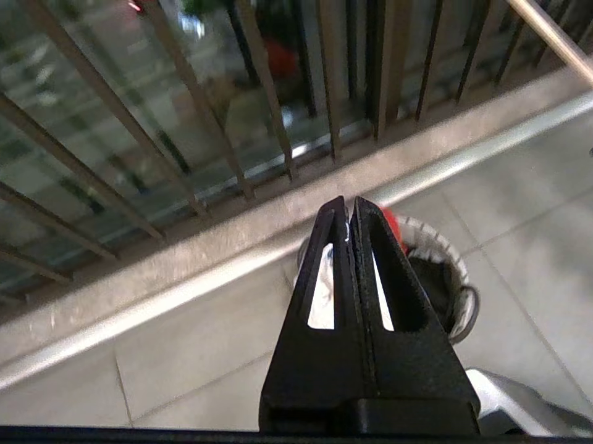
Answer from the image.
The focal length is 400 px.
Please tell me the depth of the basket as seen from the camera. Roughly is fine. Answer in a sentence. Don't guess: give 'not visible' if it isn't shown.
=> Measured from the camera, the basket is 100cm away.
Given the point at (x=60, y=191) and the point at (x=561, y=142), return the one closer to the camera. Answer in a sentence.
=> Of the point at (x=60, y=191) and the point at (x=561, y=142), the lower depth value goes to the point at (x=60, y=191).
